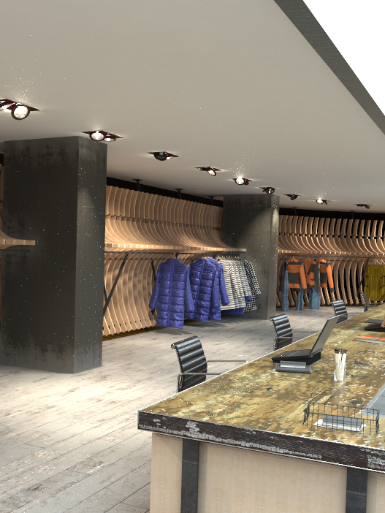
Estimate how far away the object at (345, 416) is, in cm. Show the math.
Edge pixels: (303, 413), (378, 422)
Physical size ≈ 32.0 cm
Size in the image = √((378 − 303)² + (422 − 413)²) = 76 px
Focal length ≈ 650 px
Distance = focal length × physical size ÷ size in the image = 650 × 32.0 ÷ 76 = 273.7 cm
